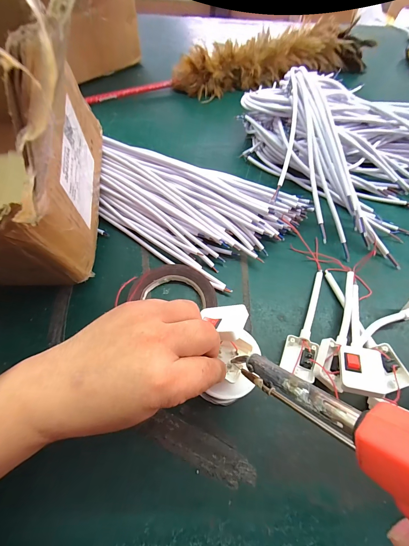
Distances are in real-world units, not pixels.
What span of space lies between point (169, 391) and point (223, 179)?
1.074 feet

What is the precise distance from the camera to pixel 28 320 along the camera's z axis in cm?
31.6

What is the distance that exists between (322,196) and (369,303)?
0.164m

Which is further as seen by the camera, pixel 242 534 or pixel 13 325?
pixel 13 325

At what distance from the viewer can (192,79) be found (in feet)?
1.866

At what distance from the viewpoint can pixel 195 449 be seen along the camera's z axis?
260 millimetres

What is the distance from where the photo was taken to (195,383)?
16.6cm

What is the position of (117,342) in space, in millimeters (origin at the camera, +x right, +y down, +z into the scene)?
(-55, 44, 165)

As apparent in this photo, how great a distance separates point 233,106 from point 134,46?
0.297 meters

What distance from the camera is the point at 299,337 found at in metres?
0.308

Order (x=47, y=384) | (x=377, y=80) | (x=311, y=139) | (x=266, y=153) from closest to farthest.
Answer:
1. (x=47, y=384)
2. (x=311, y=139)
3. (x=266, y=153)
4. (x=377, y=80)

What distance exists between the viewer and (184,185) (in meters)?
0.391

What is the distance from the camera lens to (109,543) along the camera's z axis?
0.225 m

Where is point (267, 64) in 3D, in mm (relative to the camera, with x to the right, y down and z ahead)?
(147, -486, 607)

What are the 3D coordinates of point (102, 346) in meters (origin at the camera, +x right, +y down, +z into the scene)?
(-0.065, 0.047, 0.166)

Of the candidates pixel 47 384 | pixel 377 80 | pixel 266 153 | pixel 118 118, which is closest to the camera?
pixel 47 384

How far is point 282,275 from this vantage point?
0.368m

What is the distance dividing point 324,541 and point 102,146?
20.90 inches

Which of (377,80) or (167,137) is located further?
(377,80)

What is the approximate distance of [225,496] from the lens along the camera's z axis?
0.243 meters

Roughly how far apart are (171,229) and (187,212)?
35 millimetres

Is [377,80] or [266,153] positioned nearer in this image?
[266,153]

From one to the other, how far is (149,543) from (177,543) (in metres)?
0.024
